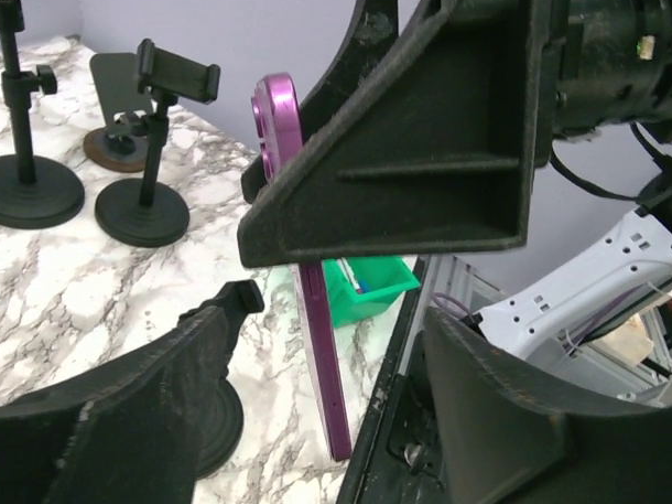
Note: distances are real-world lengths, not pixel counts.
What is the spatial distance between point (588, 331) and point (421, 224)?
751 mm

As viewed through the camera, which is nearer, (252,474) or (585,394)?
(585,394)

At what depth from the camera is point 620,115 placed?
0.520 ft

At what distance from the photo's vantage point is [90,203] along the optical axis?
54.5 cm

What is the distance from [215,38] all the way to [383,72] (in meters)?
0.696

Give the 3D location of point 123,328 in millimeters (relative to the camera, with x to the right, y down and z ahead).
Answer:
(-224, 80, 456)

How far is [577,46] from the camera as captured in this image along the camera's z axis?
138mm

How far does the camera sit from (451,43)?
0.111 meters

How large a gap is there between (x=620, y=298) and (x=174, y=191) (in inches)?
27.87

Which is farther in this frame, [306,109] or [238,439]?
[238,439]

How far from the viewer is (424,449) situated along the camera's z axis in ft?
1.658

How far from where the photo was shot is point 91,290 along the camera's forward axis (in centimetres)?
46.9

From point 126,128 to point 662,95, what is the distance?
584 millimetres

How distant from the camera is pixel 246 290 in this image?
0.967ft

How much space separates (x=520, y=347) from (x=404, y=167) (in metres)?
0.380

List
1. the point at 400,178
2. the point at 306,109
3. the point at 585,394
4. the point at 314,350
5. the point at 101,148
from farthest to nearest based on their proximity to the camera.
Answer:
the point at 101,148
the point at 306,109
the point at 314,350
the point at 400,178
the point at 585,394

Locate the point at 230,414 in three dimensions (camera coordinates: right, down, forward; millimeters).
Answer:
(-106, 163, 432)

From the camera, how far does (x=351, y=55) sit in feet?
0.611

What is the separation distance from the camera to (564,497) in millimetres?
59

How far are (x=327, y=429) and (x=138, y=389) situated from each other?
93 millimetres

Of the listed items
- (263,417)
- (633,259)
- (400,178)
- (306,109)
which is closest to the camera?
(400,178)

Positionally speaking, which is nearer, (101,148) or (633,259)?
(633,259)

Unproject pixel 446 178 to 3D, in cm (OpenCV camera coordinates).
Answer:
(3.1, -2.1, 12.2)
